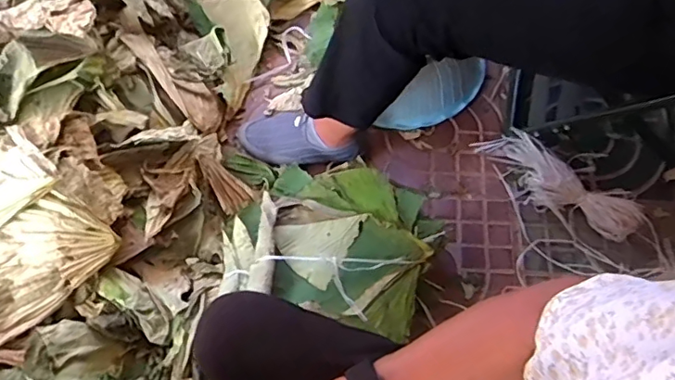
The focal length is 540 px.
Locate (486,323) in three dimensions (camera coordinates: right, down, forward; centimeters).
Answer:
(11.2, 10.1, 40.6)

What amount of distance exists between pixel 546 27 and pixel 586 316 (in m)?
0.517

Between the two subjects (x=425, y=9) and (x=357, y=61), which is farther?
(x=357, y=61)

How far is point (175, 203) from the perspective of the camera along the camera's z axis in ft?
3.244

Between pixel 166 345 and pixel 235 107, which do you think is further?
pixel 235 107

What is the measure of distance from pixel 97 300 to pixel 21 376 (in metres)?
0.146

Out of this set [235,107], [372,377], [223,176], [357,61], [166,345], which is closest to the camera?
[372,377]

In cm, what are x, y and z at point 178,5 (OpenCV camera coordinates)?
(-35.9, -41.7, 122.0)

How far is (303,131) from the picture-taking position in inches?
41.28

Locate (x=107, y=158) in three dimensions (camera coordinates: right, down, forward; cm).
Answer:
(-41.0, -5.5, 96.4)

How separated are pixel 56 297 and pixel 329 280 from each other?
428 mm

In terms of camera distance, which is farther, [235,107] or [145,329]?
[235,107]

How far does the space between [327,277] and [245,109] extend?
480mm

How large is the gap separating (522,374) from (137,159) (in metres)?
0.843

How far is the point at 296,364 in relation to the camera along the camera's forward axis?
46.1 centimetres

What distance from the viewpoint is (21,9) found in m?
1.010

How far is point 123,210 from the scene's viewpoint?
3.048 feet

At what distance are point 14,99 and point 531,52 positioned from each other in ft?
2.983

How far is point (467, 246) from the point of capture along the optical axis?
0.989 metres

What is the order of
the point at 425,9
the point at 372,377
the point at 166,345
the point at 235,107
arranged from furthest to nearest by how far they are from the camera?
1. the point at 235,107
2. the point at 166,345
3. the point at 425,9
4. the point at 372,377

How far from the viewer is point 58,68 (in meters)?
1.040

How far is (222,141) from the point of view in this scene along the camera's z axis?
115.0 centimetres

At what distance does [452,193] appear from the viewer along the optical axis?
1.039 meters
